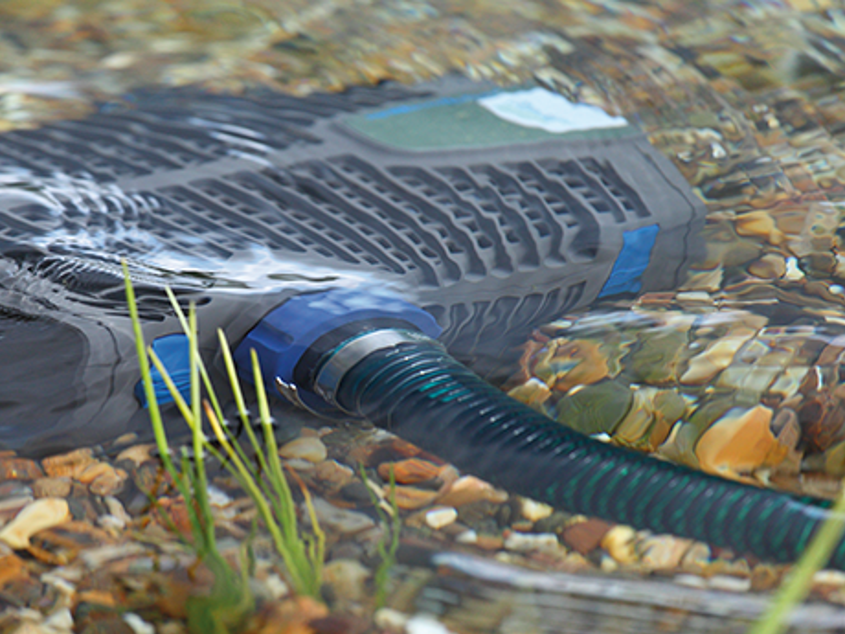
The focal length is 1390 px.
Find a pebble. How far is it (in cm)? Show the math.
Position in the image: (33, 520)
Endpoints: (0, 541), (67, 502)
Size in the image = √((67 - 0)² + (541 - 502)²) = 78 px
Actual size ≈ 2.6 cm
Distance from the camera = focal length · actual size / size in the image = 1390 · 2.6 / 78 = 46.3 cm
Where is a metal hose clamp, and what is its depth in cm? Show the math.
Position in the image: (357, 355)
Endpoints: (315, 384), (416, 331)
Size in the image = √((416 - 315)² + (384 - 331)²) = 114 px
Actual size ≈ 4.1 cm
Distance from the camera = focal length · actual size / size in the image = 1390 · 4.1 / 114 = 50.0 cm
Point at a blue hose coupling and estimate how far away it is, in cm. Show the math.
Position in the image: (316, 328)
Endpoints: (237, 368), (410, 304)
Size in the image = √((410 - 237)² + (368 - 304)²) = 184 px
Actual size ≈ 6.8 cm
Distance from the camera = focal length · actual size / size in the image = 1390 · 6.8 / 184 = 51.4 cm
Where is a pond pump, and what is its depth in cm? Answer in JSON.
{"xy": [261, 261], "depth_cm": 55.6}
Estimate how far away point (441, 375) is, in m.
0.490
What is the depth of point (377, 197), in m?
0.596
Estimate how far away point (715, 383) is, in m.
0.523
